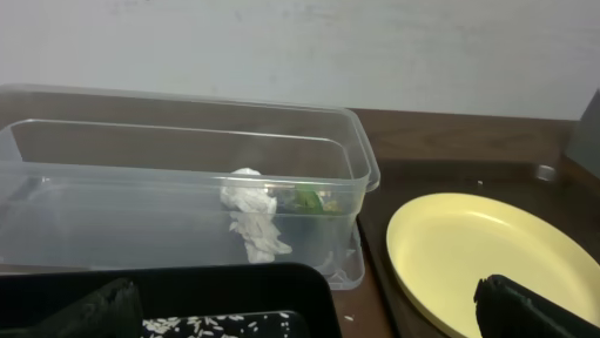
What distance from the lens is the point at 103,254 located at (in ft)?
0.93

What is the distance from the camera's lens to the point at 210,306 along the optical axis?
26.9 cm

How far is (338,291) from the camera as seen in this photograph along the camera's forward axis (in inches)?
11.87

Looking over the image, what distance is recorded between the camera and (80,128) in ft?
1.16

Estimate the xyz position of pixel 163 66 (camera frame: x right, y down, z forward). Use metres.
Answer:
(-0.200, -0.151, 0.560)

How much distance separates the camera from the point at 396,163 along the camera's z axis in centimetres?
46.1

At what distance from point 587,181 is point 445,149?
184mm

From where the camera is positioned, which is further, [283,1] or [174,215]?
[283,1]

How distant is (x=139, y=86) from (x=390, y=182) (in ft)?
1.29

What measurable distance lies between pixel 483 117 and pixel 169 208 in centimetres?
55.8

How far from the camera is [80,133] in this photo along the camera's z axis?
0.36m

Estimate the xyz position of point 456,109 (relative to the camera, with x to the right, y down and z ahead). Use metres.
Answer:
(0.263, -0.100, 0.635)

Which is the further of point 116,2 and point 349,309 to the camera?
point 116,2

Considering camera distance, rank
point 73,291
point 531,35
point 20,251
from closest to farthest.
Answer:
point 73,291 < point 20,251 < point 531,35

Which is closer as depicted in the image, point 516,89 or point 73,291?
point 73,291

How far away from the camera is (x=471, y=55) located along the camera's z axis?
589 millimetres

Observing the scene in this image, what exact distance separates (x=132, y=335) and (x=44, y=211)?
0.692 ft

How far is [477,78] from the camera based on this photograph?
0.61 metres

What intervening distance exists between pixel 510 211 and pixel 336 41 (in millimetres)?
335

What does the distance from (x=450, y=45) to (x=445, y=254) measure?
36.9cm

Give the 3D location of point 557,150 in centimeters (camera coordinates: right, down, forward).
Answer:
(38.5, -2.7, 55.9)

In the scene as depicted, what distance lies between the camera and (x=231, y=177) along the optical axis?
24.4 centimetres

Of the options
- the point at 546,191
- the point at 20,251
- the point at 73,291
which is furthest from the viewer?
the point at 546,191
